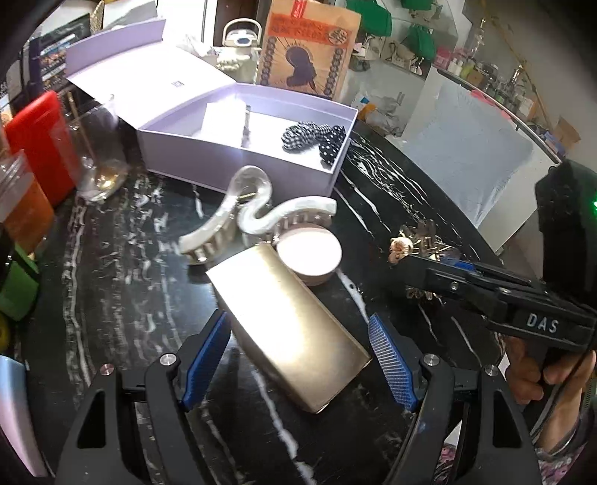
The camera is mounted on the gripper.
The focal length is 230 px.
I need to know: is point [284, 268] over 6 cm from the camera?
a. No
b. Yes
b.
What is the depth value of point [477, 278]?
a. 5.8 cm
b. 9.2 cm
b.
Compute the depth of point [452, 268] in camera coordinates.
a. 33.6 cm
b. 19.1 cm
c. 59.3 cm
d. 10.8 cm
d.
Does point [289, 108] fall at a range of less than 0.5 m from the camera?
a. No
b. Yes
b.
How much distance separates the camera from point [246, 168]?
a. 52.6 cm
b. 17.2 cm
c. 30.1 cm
b.
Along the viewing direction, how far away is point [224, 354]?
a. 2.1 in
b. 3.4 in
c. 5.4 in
c.
